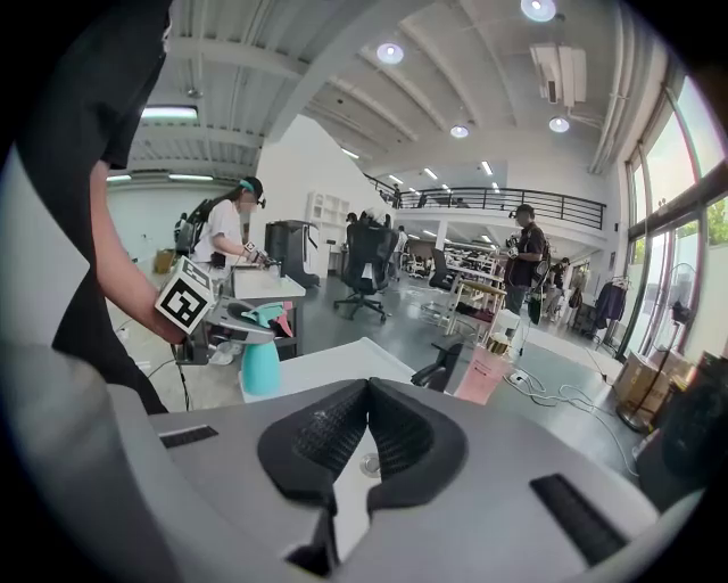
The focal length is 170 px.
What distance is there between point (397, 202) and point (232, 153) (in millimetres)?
6739

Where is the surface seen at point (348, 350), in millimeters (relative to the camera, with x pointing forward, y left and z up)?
(557, 58, -192)

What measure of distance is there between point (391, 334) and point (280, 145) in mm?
3632

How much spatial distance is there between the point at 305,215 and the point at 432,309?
327.1cm

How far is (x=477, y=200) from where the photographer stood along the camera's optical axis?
539.5 cm

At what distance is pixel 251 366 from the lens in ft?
0.95

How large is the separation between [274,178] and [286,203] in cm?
53.9

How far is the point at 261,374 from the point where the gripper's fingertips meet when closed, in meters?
0.30

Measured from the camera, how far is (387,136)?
6.00 m

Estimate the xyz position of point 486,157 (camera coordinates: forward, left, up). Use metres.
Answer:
(4.661, -4.476, 5.021)

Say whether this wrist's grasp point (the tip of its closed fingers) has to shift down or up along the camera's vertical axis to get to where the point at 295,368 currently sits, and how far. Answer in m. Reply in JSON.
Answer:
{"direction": "down", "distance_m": 0.152}

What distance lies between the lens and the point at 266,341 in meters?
0.27

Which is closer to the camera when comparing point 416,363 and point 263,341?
point 263,341

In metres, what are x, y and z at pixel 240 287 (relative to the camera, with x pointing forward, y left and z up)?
(0.987, 0.821, 0.033)

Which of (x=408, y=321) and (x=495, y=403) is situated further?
(x=408, y=321)

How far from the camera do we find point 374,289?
1.88 meters

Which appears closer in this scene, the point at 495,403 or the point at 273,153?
the point at 495,403

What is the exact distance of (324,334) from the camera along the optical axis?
5.253ft

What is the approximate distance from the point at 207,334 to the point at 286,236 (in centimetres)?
263.6

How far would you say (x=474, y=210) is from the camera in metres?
5.02

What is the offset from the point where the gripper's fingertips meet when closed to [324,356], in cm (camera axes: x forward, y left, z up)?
(39.2, 11.8, -14.3)

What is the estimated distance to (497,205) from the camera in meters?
4.71

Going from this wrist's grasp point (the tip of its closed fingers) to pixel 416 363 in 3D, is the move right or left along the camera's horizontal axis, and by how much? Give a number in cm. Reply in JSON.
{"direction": "right", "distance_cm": 42.9}

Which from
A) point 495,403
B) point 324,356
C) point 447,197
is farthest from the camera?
point 447,197

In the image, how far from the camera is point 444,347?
1.021ft

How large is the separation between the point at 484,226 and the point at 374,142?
6.00m

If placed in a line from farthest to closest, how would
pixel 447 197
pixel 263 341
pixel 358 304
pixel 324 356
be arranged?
pixel 447 197 > pixel 358 304 > pixel 324 356 > pixel 263 341
